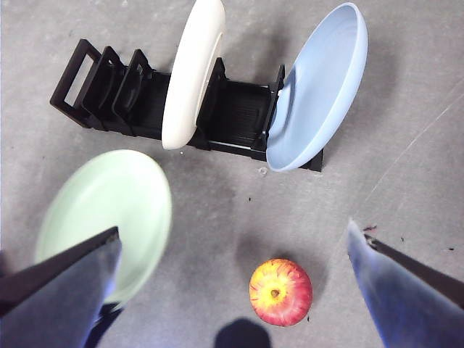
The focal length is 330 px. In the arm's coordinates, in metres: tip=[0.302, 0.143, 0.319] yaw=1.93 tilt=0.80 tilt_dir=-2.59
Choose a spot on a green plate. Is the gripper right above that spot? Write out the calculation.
Green plate: at (119, 188)
Where the gripper would land: (281, 289)
Error right in the image ≈ -0.214 m
Error up in the image ≈ 0.130 m
Image right, in the arm's axes = (cos(yaw), sin(yaw)) = (cos(1.93), sin(1.93)) = (-0.352, 0.936)
Image up, in the arm's axes = (-sin(yaw), cos(yaw)) = (-0.936, -0.352)
Move = error right × image right + error up × image up = -0.214 × (-0.352, 0.936) + 0.130 × (-0.936, -0.352) = (-0.046, -0.246) m
New position = tip + move = (0.302, 0.143) + (-0.046, -0.246) = (0.256, -0.103) m
Distance to move = √((-0.046)² + (-0.246)²) = 0.250 m
Lined up (within 0.02 m)? 0.250 ≥ 0.02, so no
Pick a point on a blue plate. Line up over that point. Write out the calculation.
Blue plate: at (320, 90)
Where the gripper would land: (281, 289)
Error right in the image ≈ 0.063 m
Error up in the image ≈ 0.224 m
Image right, in the arm's axes = (cos(yaw), sin(yaw)) = (cos(1.93), sin(1.93)) = (-0.352, 0.936)
Image up, in the arm's axes = (-sin(yaw), cos(yaw)) = (-0.936, -0.352)
Move = error right × image right + error up × image up = 0.063 × (-0.352, 0.936) + 0.224 × (-0.936, -0.352) = (-0.232, -0.020) m
New position = tip + move = (0.302, 0.143) + (-0.232, -0.020) = (0.070, 0.123) m
Distance to move = √((-0.232)² + (-0.020)²) = 0.233 m
Lined up before moving (within 0.02 m)? 0.233 ≥ 0.02, so no
